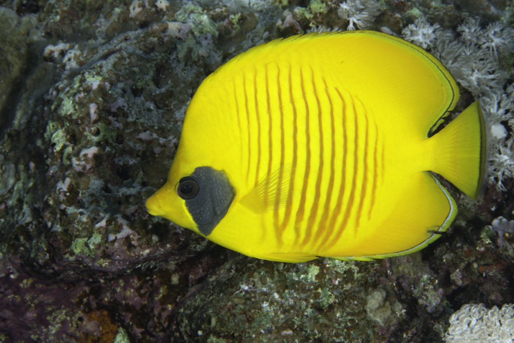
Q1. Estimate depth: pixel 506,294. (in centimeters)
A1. About 28.6 cm.

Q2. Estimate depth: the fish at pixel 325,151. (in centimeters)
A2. About 20.0 cm.

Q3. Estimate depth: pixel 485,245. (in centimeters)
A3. About 29.1 cm.

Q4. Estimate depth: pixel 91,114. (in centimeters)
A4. About 29.5 cm.

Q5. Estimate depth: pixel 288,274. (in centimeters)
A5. About 29.4 cm.

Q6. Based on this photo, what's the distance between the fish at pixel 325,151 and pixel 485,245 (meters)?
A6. About 0.190 m.

